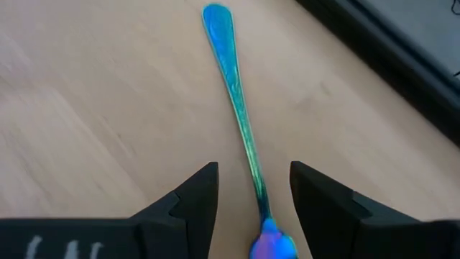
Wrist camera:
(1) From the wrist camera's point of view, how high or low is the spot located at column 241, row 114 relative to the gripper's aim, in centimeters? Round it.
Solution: Up by 2 cm
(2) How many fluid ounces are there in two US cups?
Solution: Two US cups equal 16 US fluid ounces.
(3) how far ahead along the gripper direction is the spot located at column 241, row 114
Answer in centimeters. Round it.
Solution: 2 cm
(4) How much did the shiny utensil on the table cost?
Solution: I can't tell the utensil's price from the photo.
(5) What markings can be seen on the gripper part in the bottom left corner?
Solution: A few short, pale marks
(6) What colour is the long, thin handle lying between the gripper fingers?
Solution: The handle is a shiny blue-green.
